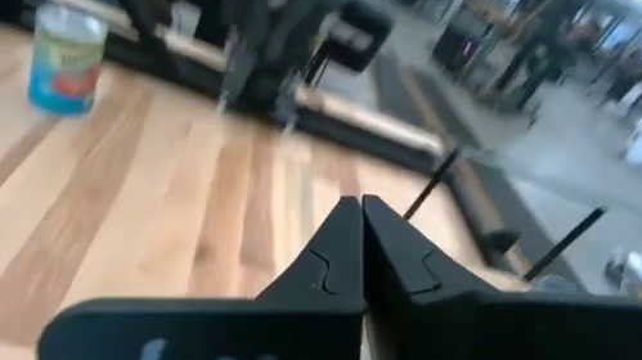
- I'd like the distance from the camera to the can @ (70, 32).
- Approximately 42.7cm.
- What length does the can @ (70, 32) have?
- Maybe 11.6cm.
